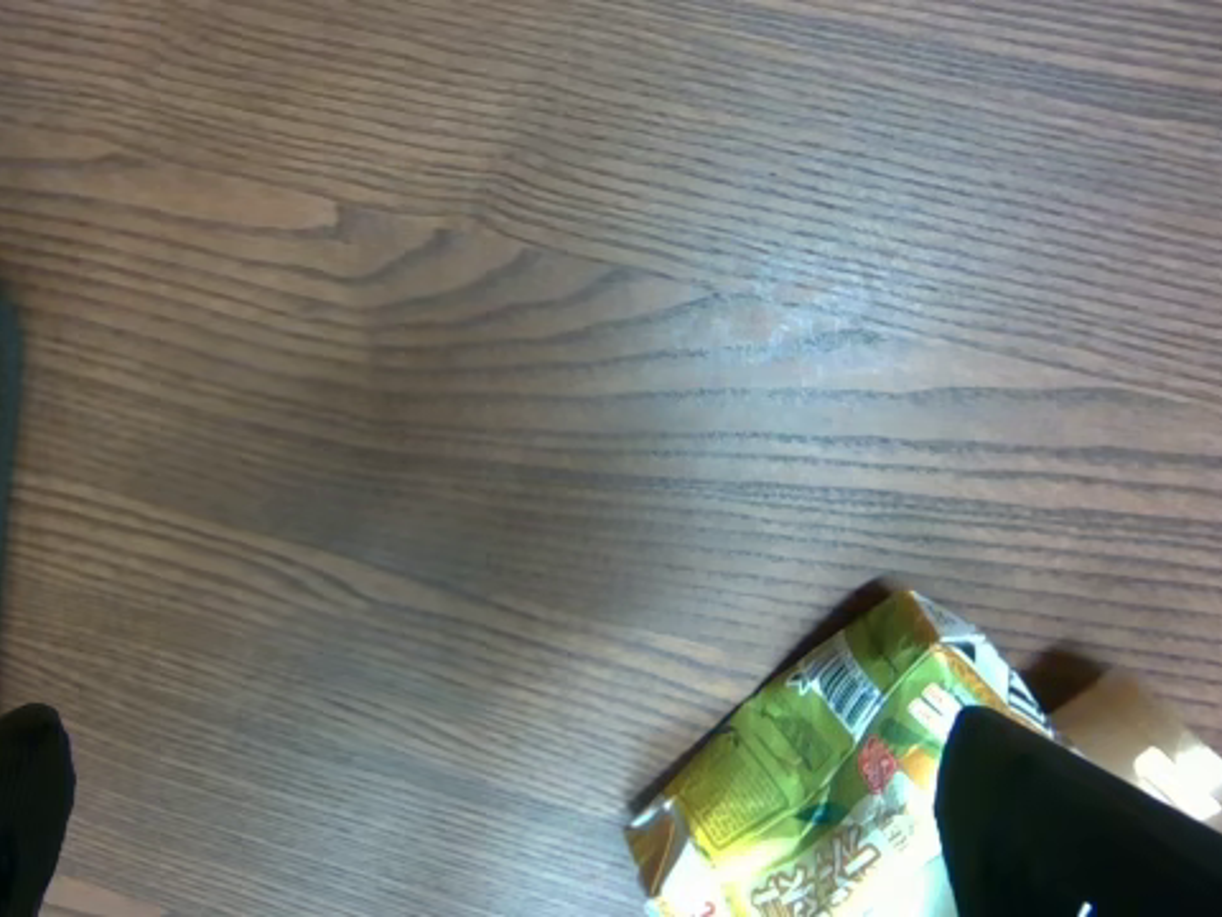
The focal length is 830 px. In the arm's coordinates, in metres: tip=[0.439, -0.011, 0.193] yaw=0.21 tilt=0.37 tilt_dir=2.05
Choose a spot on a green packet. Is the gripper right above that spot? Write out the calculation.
Green packet: at (787, 829)
Where the gripper would land: (544, 500)
Offset right in the image ≈ 0.079 m
Offset up in the image ≈ -0.096 m
Image right, in the arm's axes = (cos(yaw), sin(yaw)) = (cos(0.21), sin(0.21)) = (0.978, 0.208)
Image up, in the arm's axes = (-sin(yaw), cos(yaw)) = (-0.208, 0.978)
Move = offset right × image right + offset up × image up = 0.079 × (0.978, 0.208) + (-0.096) × (-0.208, 0.978) = (0.097, -0.077) m
Target = tip + move = (0.439, -0.011) + (0.097, -0.077) = (0.536, -0.088) m
Length of the move = √(0.097² + (-0.077)²) = 0.124 m
Lined up (within 0.02 m)? 0.124 ≥ 0.02, so no
